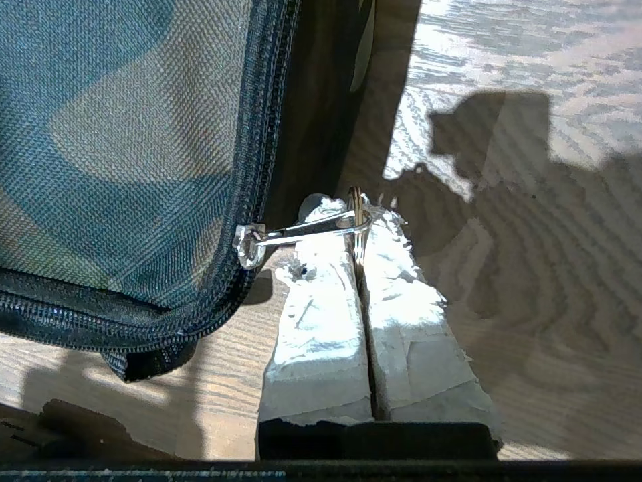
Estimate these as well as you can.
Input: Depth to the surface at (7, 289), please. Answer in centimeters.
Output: Roughly 13.2 cm.
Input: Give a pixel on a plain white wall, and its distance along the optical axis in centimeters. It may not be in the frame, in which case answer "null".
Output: null
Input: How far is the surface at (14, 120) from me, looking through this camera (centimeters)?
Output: Roughly 11.9 cm.
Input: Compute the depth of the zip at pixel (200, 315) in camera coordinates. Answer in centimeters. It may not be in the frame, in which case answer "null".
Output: Roughly 12.0 cm.
